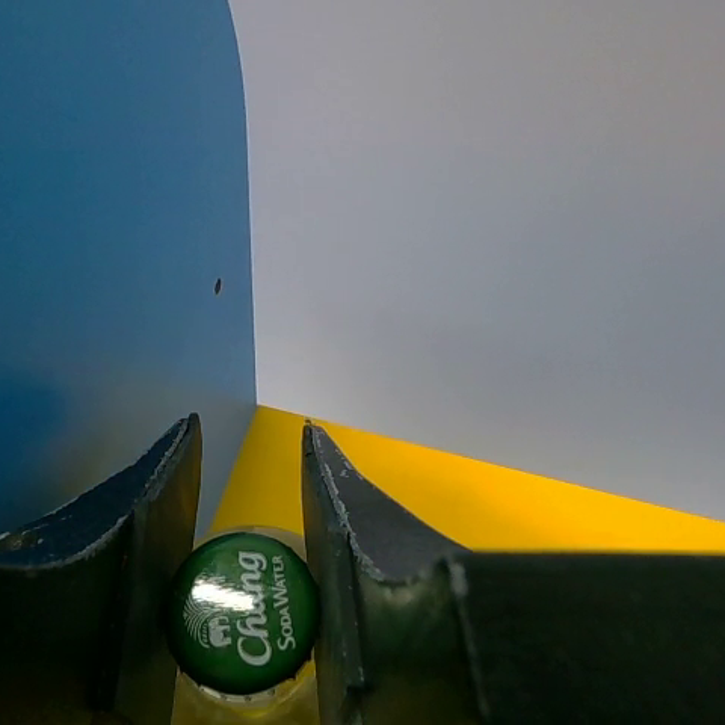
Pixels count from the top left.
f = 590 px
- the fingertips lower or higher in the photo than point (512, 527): higher
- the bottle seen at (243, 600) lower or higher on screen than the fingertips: lower
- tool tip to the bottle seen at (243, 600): 6.5cm
